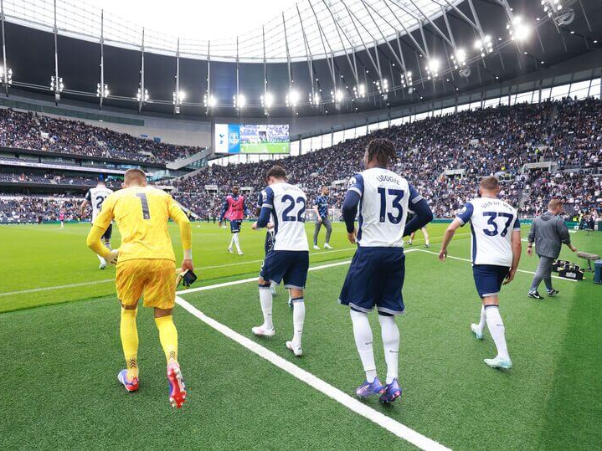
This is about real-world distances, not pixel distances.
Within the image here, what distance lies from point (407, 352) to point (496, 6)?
3902 cm

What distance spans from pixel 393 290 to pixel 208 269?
665 centimetres

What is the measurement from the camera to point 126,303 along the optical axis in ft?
9.75

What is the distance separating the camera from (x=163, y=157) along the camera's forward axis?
2475 inches

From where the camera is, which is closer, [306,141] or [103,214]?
[103,214]

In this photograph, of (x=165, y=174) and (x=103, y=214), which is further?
(x=165, y=174)

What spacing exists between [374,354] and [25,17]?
60.6 m

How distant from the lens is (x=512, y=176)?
1314 inches

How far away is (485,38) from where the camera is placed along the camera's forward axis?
102 ft

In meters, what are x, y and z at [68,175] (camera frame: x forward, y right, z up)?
(53.95, -39.61, 8.54)

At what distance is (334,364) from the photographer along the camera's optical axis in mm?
3575

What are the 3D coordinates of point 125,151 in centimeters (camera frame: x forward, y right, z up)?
(5887, -3261, 1366)

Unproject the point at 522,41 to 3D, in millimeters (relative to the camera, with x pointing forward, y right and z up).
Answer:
(30992, 21375, 17822)

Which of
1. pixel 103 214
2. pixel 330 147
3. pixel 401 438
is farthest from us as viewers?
pixel 330 147

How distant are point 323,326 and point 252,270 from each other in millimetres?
4164

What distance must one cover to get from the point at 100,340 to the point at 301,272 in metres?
2.75

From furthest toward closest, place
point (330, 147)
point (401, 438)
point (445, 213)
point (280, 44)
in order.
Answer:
point (330, 147) > point (280, 44) > point (445, 213) > point (401, 438)

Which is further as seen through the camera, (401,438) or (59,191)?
(59,191)

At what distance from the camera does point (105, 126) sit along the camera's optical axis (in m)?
61.1

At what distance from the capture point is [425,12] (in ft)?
114

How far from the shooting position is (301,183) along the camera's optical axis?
53720mm

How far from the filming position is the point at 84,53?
4734 cm

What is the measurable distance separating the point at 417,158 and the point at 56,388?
4598 cm
